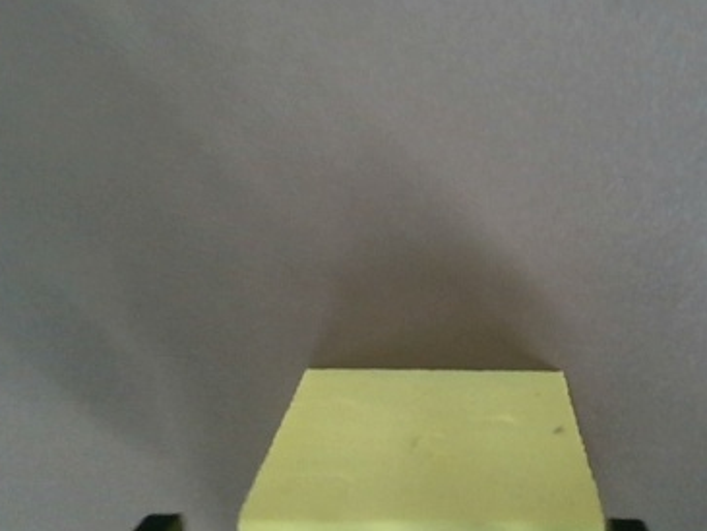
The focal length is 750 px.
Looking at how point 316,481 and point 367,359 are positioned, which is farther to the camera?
point 367,359

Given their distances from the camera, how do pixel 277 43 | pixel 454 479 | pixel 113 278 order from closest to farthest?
pixel 454 479
pixel 277 43
pixel 113 278

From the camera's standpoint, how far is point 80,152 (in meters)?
0.175

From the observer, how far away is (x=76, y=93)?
171 mm

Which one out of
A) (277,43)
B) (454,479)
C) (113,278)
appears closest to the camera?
(454,479)

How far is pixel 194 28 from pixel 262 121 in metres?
0.023

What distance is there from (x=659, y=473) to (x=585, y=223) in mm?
67

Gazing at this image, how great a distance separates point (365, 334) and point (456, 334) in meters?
0.021

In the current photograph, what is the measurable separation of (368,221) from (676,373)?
8.1 cm

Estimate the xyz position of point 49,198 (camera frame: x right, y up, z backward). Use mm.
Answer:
(-68, 15, -179)

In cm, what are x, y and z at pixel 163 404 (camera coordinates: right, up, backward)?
(-4.6, -3.4, -19.1)

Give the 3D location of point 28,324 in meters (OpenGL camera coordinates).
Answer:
(-0.077, -0.014, -0.190)

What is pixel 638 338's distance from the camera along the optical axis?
168mm

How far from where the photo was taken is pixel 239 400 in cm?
18.7

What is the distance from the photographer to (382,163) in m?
0.165

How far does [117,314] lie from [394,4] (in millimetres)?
96

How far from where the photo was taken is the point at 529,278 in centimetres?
16.8

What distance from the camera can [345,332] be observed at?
178mm

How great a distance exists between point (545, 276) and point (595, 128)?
34 mm

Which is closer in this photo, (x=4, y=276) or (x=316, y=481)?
(x=316, y=481)

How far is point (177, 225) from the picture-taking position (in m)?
0.177

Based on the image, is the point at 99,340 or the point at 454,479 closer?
the point at 454,479

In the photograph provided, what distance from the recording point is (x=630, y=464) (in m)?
0.178
